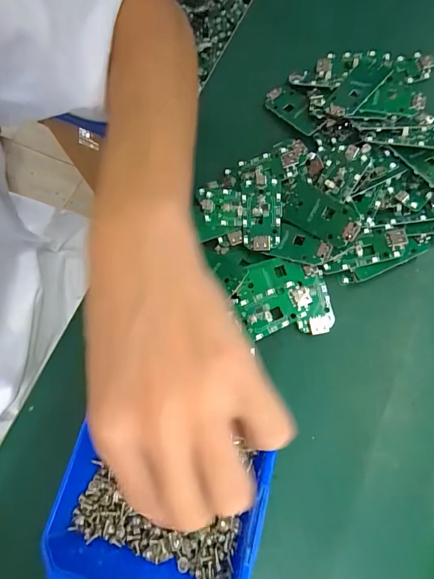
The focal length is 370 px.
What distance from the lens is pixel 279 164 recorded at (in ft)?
1.02

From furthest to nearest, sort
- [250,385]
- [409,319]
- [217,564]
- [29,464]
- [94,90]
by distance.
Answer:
[29,464] > [409,319] > [94,90] > [217,564] > [250,385]

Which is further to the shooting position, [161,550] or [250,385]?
[161,550]

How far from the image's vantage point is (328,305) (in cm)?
28.2

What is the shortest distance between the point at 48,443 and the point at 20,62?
26.4 centimetres

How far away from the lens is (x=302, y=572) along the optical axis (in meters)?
0.24

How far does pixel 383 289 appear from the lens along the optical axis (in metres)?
0.28

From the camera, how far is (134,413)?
148mm

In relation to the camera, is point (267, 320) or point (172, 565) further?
point (267, 320)

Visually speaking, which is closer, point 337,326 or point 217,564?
point 217,564

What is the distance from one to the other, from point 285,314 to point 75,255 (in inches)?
11.04

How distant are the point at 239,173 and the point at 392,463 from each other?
0.823 ft

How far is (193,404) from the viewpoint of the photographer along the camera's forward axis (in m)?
0.15

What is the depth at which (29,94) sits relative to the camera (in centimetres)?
22.6

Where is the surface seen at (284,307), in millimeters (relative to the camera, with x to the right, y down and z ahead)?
(51, 14, 278)

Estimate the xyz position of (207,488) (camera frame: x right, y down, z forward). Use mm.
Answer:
(-3, 78, 147)

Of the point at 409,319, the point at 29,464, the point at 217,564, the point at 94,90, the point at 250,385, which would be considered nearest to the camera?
the point at 250,385

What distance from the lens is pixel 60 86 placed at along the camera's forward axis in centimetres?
22.9

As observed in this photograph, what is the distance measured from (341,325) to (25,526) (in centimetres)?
29.0

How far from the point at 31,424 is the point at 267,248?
0.23 meters

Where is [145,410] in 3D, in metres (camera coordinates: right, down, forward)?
(-0.028, 0.047, 0.148)

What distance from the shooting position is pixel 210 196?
1.004ft

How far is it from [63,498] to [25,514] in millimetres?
96
